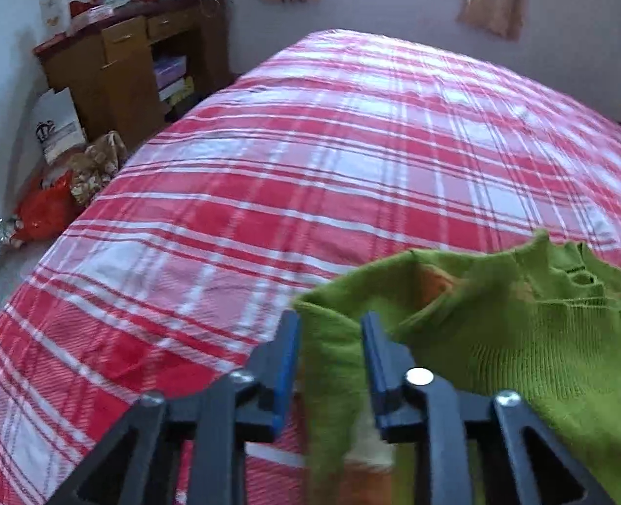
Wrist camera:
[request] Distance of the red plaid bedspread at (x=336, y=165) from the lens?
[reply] 27.6 centimetres
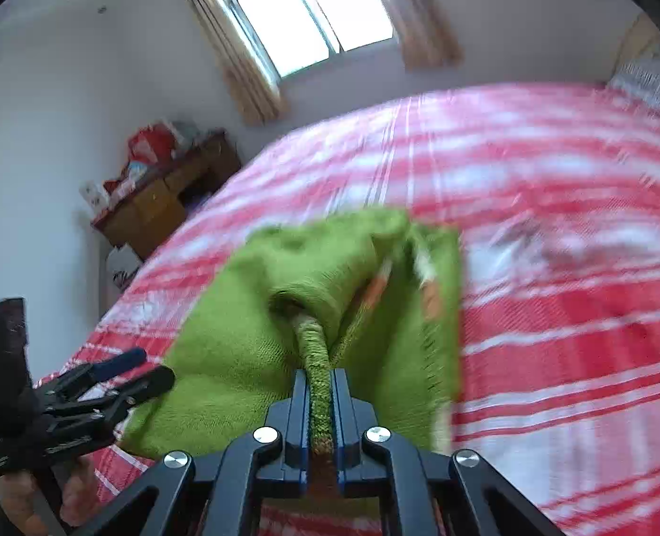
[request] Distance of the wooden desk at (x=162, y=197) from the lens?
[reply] 156.5 centimetres
